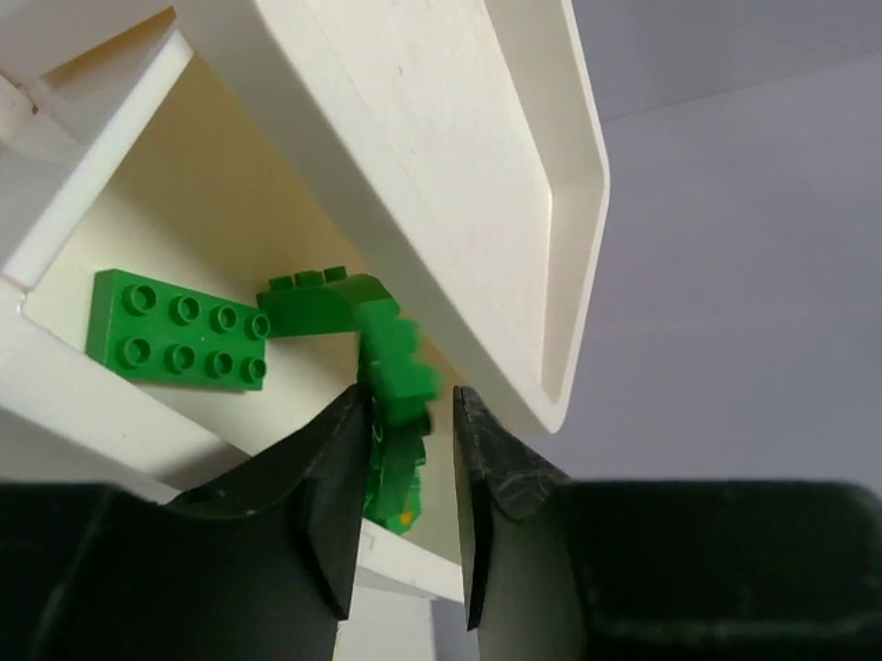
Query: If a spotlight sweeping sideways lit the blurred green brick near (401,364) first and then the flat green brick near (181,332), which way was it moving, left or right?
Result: Left
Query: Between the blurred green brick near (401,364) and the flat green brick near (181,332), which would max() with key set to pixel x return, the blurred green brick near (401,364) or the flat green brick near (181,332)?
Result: The blurred green brick
